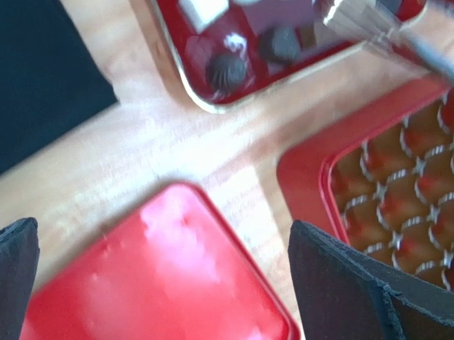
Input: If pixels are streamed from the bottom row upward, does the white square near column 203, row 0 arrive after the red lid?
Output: Yes.
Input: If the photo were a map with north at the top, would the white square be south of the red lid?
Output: No.
